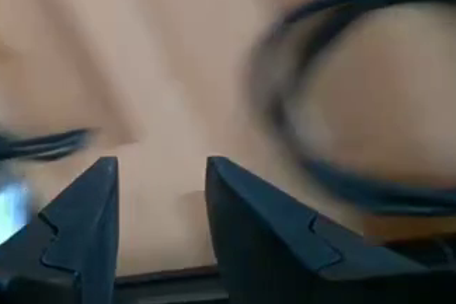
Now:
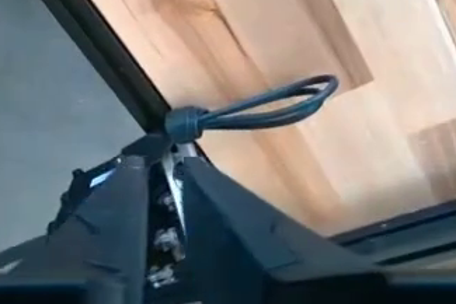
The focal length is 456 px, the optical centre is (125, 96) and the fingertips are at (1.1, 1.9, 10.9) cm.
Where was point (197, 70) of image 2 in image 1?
[12, 99]
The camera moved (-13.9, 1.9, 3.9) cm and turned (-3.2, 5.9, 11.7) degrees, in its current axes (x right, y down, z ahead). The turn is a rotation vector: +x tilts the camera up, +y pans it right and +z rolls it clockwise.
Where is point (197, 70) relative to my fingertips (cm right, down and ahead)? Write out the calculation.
In image 1: (12, 99)
Lens distortion: small
With the camera's turn undone = (12, 99) rotated by (3.2, -5.9, -11.7) degrees = (-39, 102)
Disparity in x = -39 - 197 = -236 px
Pixels from centre = -39 - 125 = -164 px
Depth = (focal length * move right - pixels from centre * move ahead) / disparity = (456 * (-13.9) - (-164) * 3.9) / (-236) = (-6338.4 - (-639.6)) / (-236) = -5698.8 / (-236) = 24.1 cm
Right of the camera = (x - centre x) * depth / focal length = (197 - 125) * 24.1 / 456 = 3.8 cm
Down from the camera = (y - centre y) * depth / focal length = (70 - 96) * 24.1 / 456 = -1.4 cm
From the fingertips = (right, down, depth) - fingertips = (3.8, -1.4, 24.1) - (1.1, 1.9, 10.9) = (2.7, -3.3, 13.2) cm
Between the fingers? no
